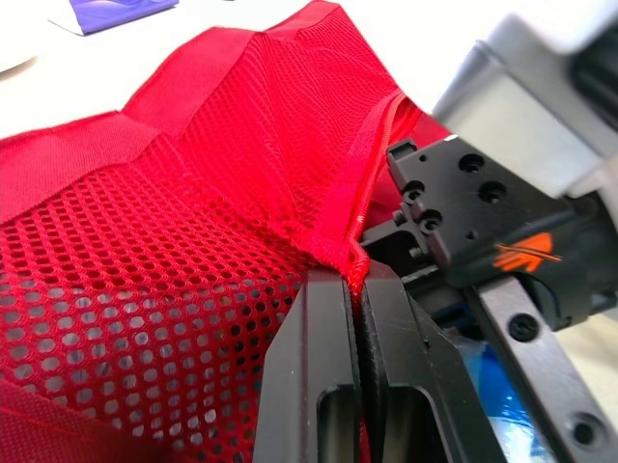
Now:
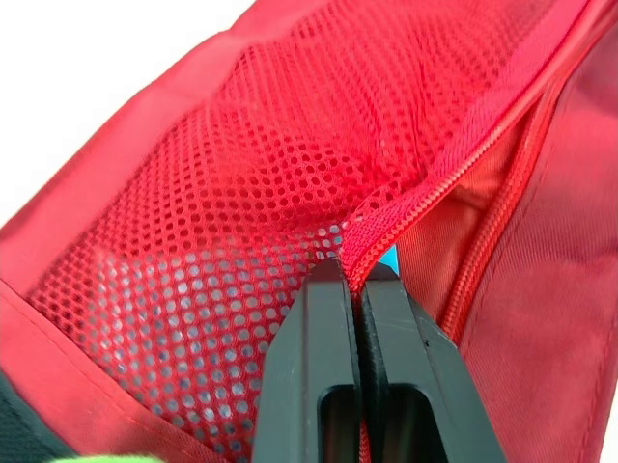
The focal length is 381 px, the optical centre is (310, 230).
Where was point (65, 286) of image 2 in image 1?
out of view
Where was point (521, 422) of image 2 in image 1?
out of view
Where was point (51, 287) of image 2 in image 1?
out of view
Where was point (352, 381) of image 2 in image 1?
on the gripper
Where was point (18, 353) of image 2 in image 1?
out of view
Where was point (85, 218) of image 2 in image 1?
out of view
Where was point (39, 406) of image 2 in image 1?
out of view
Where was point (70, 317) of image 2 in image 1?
out of view
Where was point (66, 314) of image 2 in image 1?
out of view
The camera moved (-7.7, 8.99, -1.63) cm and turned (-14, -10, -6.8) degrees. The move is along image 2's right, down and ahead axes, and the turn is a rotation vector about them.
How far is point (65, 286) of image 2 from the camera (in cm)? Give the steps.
Match in image 1: out of view, so can't triangulate
Depth ≈ 10.3 cm
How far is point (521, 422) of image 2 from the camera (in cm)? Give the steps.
Match in image 1: out of view, so can't triangulate
Depth ≈ 8.5 cm
